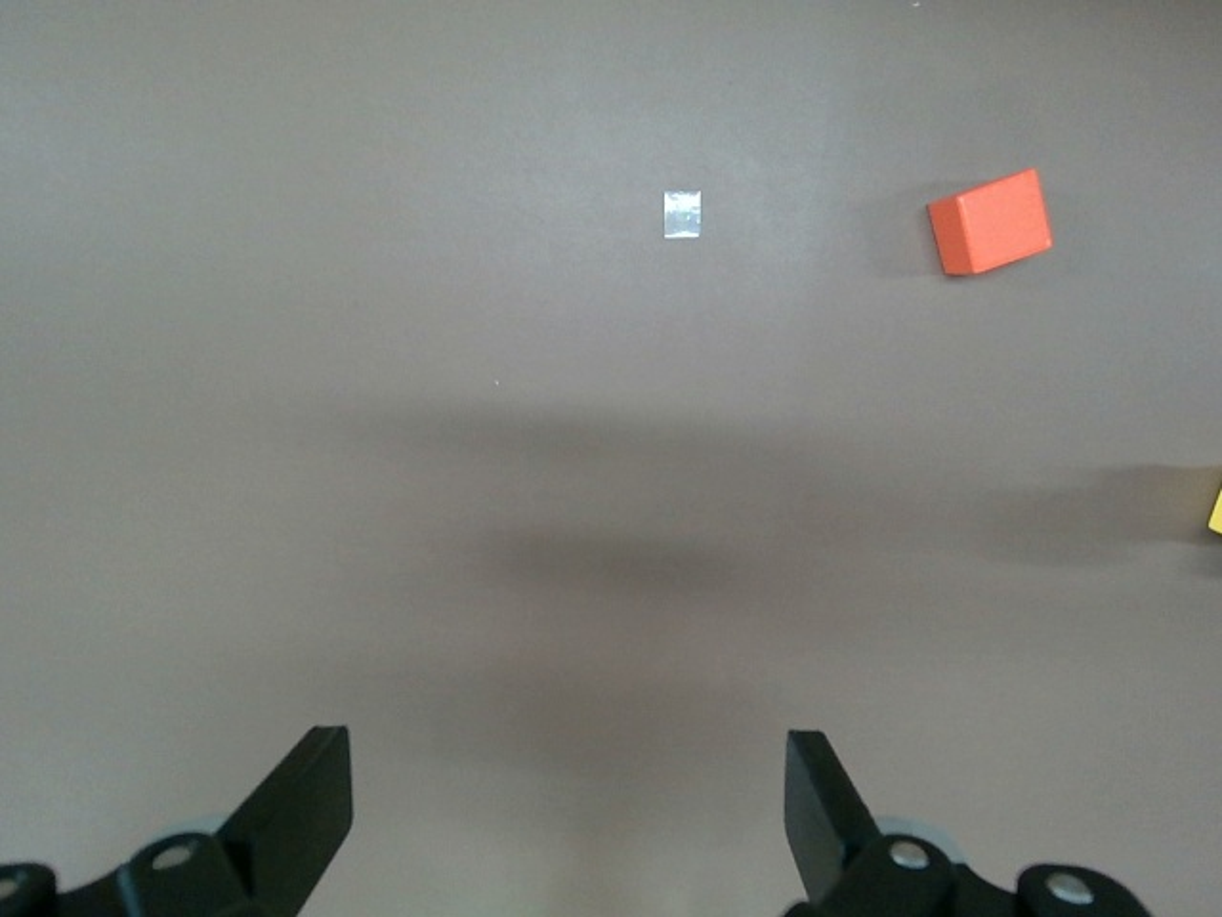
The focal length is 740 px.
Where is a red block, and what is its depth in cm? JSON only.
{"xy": [990, 224], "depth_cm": 44.5}
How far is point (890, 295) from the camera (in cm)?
49.9
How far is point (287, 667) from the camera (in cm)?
57.7
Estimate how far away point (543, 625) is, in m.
0.562
